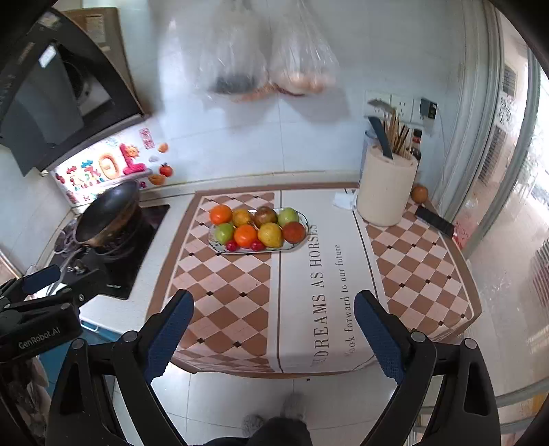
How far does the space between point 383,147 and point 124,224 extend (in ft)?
2.494

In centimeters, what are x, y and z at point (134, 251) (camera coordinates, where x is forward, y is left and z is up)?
(59.5, 46.2, -6.3)

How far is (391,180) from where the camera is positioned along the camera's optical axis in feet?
1.522

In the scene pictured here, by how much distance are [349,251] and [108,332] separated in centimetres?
72.6

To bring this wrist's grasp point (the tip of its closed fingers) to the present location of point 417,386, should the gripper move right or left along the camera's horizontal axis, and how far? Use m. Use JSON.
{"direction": "right", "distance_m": 0.047}

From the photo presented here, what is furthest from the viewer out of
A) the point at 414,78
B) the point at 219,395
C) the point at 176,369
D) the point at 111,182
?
the point at 176,369

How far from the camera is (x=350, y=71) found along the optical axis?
0.450 m

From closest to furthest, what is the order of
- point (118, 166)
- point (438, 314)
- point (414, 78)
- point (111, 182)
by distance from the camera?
point (438, 314), point (414, 78), point (118, 166), point (111, 182)

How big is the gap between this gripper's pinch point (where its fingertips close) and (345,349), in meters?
0.340

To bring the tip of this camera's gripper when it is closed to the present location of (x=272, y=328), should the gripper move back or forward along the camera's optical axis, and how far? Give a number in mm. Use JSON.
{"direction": "forward", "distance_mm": 285}

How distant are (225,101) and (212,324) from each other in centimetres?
61.0

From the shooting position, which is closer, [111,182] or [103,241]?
[103,241]

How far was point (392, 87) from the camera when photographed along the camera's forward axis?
1.514ft

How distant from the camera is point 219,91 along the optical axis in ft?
1.363

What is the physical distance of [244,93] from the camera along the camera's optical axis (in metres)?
0.453

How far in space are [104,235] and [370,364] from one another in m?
0.863

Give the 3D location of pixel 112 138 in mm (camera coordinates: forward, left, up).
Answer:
(583, 620, 367)

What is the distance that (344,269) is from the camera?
494 mm

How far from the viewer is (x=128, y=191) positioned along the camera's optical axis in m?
0.636

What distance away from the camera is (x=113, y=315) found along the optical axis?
44.1 cm

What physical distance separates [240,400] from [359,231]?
3.430ft

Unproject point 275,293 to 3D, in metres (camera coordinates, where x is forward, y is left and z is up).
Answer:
(0.472, -0.006, -0.137)

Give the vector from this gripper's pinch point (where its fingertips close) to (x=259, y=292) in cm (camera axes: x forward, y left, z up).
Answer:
(34.6, 3.2, -10.1)

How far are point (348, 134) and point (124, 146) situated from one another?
0.822 m

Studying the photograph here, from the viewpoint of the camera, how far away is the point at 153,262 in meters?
0.564

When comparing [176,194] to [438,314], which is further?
[176,194]
